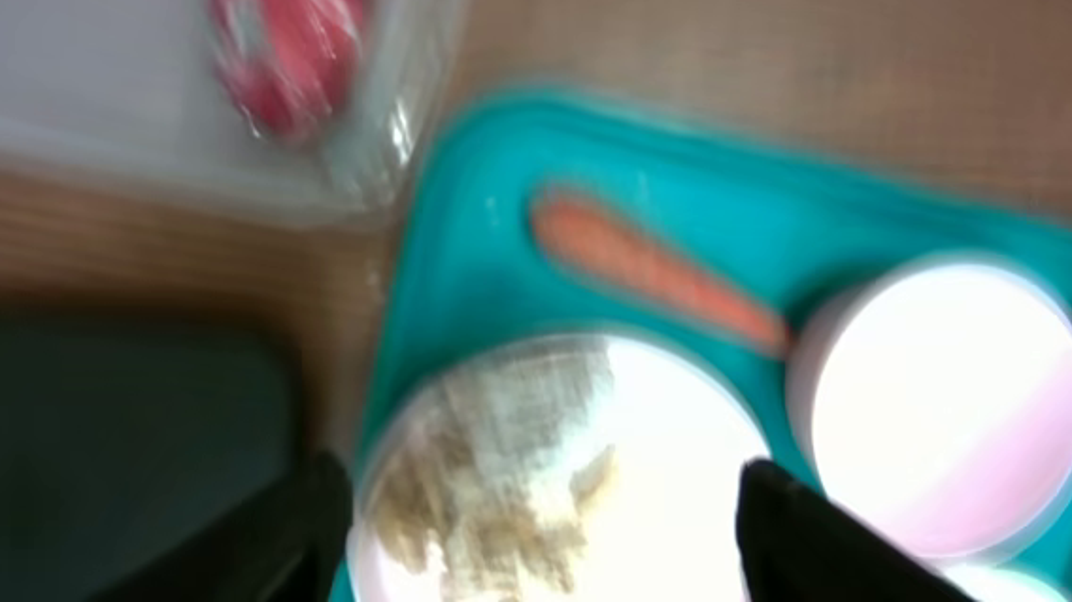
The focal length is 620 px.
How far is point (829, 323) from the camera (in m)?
0.251
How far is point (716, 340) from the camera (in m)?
0.278
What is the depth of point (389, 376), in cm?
25.4
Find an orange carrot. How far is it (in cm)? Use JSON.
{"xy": [587, 236], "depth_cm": 24.0}
